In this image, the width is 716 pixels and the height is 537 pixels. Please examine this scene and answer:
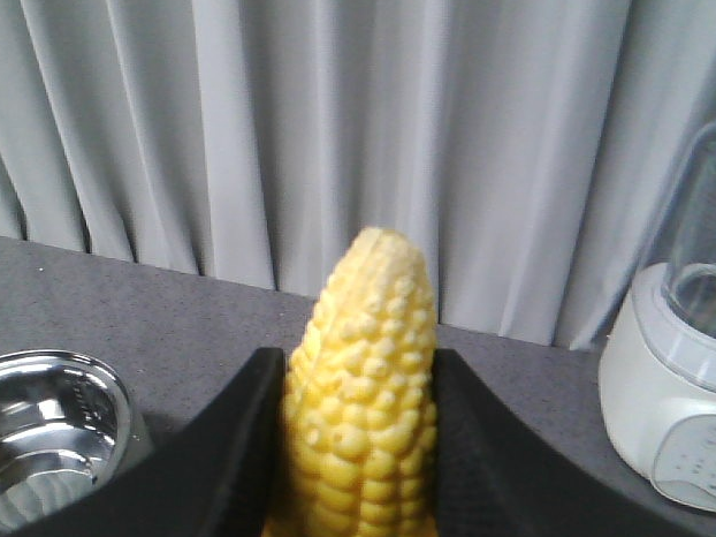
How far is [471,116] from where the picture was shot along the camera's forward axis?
0.62 metres

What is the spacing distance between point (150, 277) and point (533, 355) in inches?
22.62

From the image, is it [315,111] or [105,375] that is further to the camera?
[315,111]

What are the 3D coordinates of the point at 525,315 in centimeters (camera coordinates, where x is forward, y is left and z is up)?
(74.7, -21.9, -6.1)

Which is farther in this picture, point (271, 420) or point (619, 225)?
point (619, 225)

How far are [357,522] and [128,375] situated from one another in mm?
702

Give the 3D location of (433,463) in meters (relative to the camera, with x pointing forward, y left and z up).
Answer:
(0.076, -0.010, -0.026)

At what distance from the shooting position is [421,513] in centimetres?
9.8

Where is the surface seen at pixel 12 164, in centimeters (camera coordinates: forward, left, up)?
(86.3, 52.2, 15.8)

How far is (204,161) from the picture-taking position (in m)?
0.79

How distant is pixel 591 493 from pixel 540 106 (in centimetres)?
58.0

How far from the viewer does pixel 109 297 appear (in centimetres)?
84.6

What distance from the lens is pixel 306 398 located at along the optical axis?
9.5 centimetres

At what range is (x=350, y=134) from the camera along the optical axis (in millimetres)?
691

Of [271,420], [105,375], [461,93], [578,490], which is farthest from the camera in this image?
[461,93]

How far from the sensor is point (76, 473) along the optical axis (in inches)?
22.43

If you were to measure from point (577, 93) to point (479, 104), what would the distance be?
0.333 feet

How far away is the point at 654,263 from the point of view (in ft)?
2.01

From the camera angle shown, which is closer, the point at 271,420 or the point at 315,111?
the point at 271,420

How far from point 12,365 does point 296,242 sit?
14.99 inches

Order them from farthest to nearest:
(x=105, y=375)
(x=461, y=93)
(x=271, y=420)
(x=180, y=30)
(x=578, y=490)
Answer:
(x=180, y=30) → (x=461, y=93) → (x=105, y=375) → (x=271, y=420) → (x=578, y=490)

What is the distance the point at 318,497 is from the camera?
0.07m
